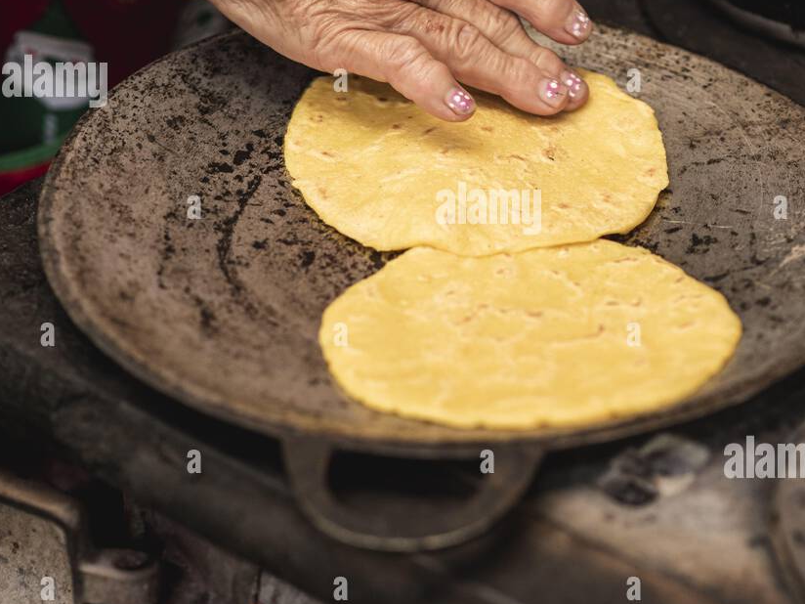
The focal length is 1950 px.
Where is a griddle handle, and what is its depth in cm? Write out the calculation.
Position in the image: (407, 521)
Endpoints: (296, 500), (517, 503)
Span in pixels = √((517 − 296)² + (503 − 500)²) = 221 px
Actual span ≈ 7.1 cm
Distance from the camera = focal length × actual span / span in pixels = 1950 × 7.1 / 221 = 62.6 cm
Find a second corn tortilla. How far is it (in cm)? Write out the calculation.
Position in the image: (526, 336)
Endpoints: (319, 340), (739, 328)
Span in pixels = √((739 − 319)² + (340 − 328)²) = 420 px
Actual span ≈ 15.0 cm
Distance from the camera = focal length × actual span / span in pixels = 1950 × 15.0 / 420 = 69.6 cm
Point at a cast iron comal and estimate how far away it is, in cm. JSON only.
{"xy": [293, 264], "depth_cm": 74.1}
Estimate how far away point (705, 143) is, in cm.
81.5
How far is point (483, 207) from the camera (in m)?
0.769
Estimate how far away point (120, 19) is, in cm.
96.5
